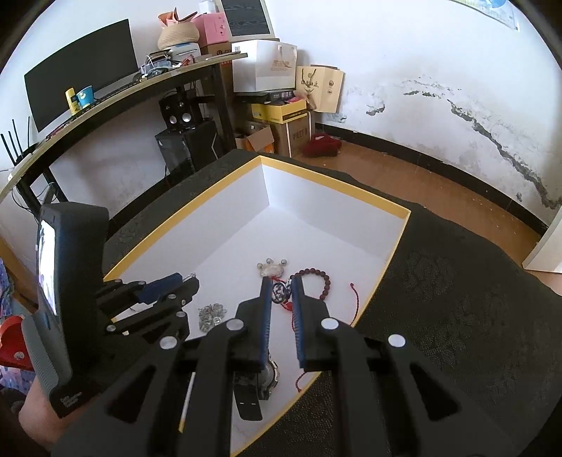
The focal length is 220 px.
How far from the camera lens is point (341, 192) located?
0.27 meters

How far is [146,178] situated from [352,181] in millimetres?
1272

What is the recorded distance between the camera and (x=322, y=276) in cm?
29.2

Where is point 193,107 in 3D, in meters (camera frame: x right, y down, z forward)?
(-0.447, -0.620, 0.886)

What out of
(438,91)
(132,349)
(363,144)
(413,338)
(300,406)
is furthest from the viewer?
(363,144)

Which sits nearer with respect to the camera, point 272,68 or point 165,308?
point 165,308

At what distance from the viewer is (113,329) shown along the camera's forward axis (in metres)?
0.09

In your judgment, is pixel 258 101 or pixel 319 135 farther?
pixel 319 135

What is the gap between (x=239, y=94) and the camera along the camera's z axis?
42.93 inches

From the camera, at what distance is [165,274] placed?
27.7cm

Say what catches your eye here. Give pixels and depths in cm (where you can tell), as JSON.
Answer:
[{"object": "blue-white charm", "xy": [280, 293], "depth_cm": 28.2}, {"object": "bead bracelet", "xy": [318, 281]}]

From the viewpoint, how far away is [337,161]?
1.36 meters

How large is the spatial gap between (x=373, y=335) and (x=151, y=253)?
304 mm

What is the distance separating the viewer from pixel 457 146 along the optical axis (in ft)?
3.19

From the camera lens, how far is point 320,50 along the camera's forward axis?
1.12m

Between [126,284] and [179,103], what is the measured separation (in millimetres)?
1028

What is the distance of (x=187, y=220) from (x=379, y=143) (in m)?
1.52

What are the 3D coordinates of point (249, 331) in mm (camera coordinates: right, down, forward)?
(-13, 40, 78)
